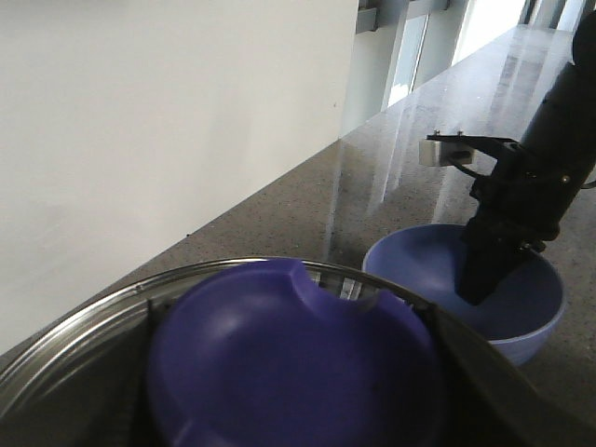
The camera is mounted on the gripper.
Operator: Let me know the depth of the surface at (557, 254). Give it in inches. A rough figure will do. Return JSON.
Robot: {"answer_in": 21}
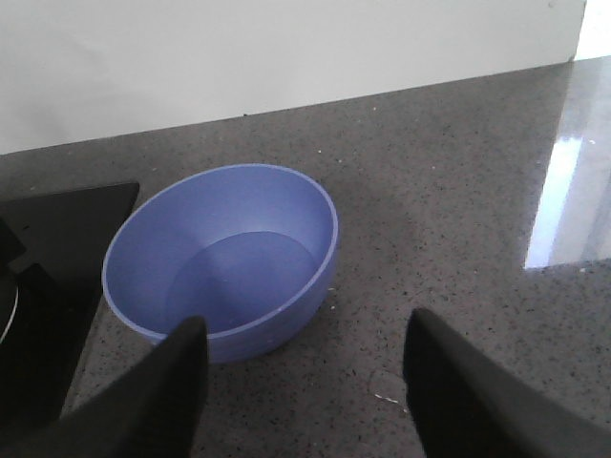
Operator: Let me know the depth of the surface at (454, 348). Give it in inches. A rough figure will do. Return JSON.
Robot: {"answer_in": 4}
